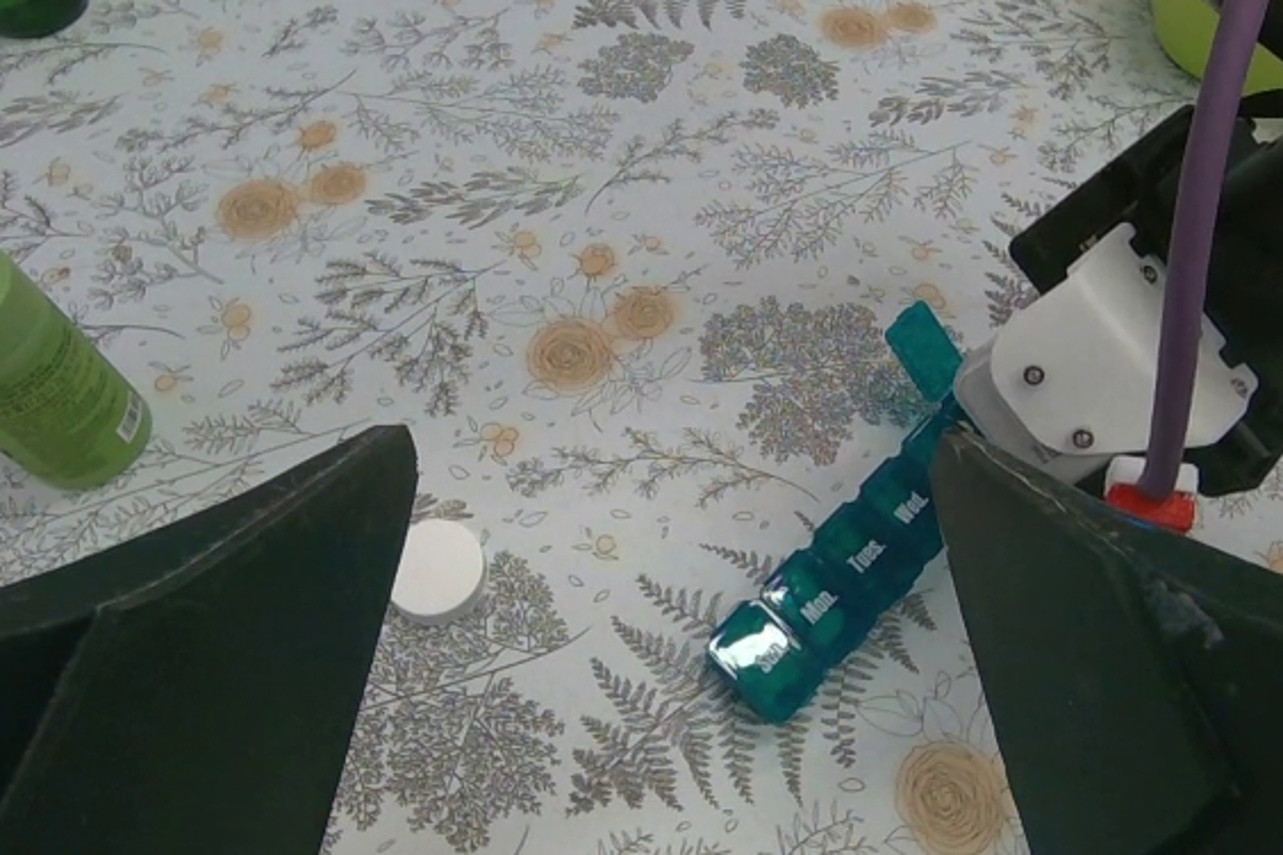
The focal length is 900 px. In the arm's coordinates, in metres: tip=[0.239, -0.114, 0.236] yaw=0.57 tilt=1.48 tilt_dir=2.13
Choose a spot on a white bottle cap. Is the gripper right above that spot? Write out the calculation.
White bottle cap: pixel (440, 574)
Where the gripper would land: (630, 724)
Gap right in the image ≈ -0.076 m
Gap up in the image ≈ 0.051 m
Image right, in the arm's axes = (cos(yaw), sin(yaw)) = (cos(0.57), sin(0.57)) = (0.842, 0.540)
Image up, in the arm's axes = (-sin(yaw), cos(yaw)) = (-0.540, 0.842)
Move = gap right · image right + gap up · image up = -0.076 · (0.842, 0.540) + 0.051 · (-0.540, 0.842) = (-0.092, 0.002) m
New position = tip + move = (0.239, -0.114) + (-0.092, 0.002) = (0.147, -0.112) m
Distance to move = √((-0.092)² + 0.002²) = 0.092 m
Lined up (within 0.02 m)? 0.092 ≥ 0.02, so no
